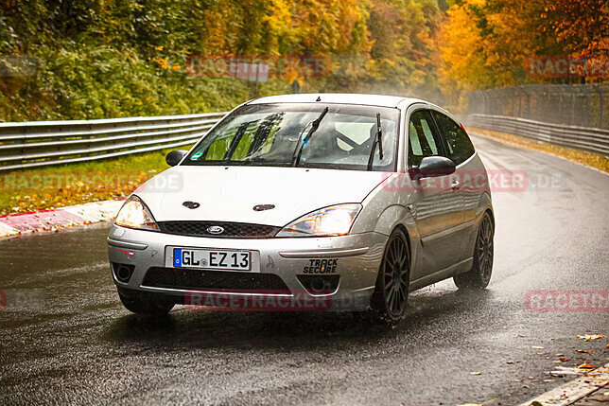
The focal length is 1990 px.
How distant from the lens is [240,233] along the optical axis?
1332cm

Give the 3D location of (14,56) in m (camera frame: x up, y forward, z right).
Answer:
(3.43, 46.39, -6.78)

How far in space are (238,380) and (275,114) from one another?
549cm

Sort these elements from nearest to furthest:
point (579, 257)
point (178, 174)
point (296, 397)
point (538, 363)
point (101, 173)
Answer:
1. point (296, 397)
2. point (538, 363)
3. point (178, 174)
4. point (579, 257)
5. point (101, 173)

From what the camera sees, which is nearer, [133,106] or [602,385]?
[602,385]

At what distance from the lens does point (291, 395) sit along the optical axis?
424 inches

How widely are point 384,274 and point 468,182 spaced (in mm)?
4103

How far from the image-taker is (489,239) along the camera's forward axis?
63.8 ft

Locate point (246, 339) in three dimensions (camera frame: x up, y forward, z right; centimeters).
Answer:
(-93, 1358, -40)

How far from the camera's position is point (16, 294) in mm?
16829

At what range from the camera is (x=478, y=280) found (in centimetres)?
1876

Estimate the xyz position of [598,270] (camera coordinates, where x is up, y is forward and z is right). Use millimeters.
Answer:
(-699, 20728, 3057)

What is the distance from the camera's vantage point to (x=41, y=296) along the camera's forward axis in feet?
54.8

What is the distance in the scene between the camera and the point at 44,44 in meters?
52.1

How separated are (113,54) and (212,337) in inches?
1738

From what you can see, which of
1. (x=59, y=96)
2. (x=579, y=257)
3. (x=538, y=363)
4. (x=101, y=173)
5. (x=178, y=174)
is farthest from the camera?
(x=59, y=96)

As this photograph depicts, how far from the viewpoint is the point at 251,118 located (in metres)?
16.7

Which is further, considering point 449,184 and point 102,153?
point 102,153

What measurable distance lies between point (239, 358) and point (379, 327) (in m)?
2.24

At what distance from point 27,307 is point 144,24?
49.2 meters

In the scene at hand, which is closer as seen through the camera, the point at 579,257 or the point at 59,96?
the point at 579,257

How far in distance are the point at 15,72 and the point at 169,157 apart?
2948cm

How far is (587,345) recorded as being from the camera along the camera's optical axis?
13.9m
